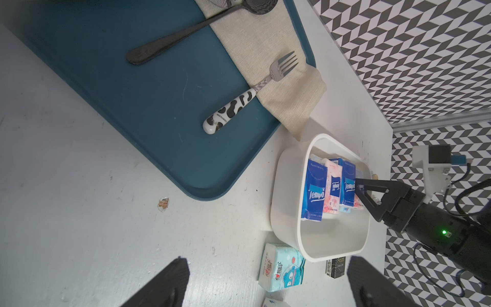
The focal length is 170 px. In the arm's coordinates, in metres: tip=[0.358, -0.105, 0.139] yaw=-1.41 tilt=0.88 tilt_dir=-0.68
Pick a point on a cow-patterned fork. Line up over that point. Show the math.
Cow-patterned fork: pixel (239, 106)
Where the gripper would land: (181, 218)
Error right in the picture ≈ 0.058 m
Error up in the picture ≈ 0.122 m
Picture right, in the arm's axes = (cos(yaw), sin(yaw)) = (cos(-1.41), sin(-1.41)) = (0.160, -0.987)
Picture up, in the arm's axes = (-sin(yaw), cos(yaw)) = (0.987, 0.160)
Move = error right · picture right + error up · picture up = 0.058 · (0.160, -0.987) + 0.122 · (0.987, 0.160) = (0.130, -0.038) m
New position = tip + move = (0.358, -0.105) + (0.130, -0.038) = (0.488, -0.143) m
Length of the move = √(0.130² + (-0.038)²) = 0.135 m
Lined up already (within 0.02 m)? 0.135 ≥ 0.02, so no
